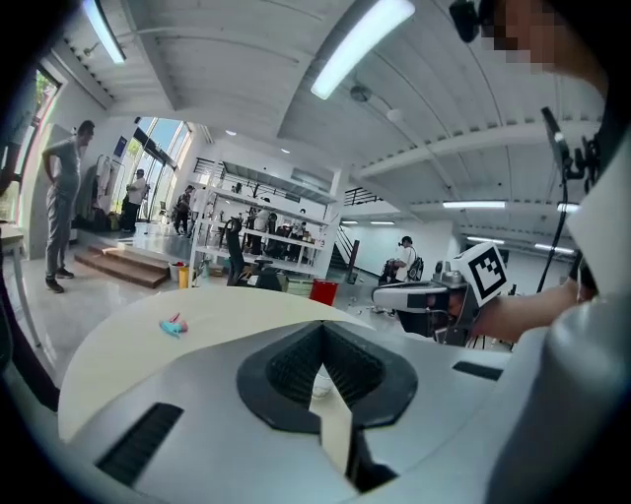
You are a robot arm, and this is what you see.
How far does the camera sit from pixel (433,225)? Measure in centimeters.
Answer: 423.8 cm
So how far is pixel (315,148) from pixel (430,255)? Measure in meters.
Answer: 4.582 m
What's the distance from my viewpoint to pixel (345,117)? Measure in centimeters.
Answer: 165.7 cm
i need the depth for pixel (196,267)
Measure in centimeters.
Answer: 177.1 cm
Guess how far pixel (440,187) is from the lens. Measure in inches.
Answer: 98.1 in
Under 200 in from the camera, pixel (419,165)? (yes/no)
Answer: Yes
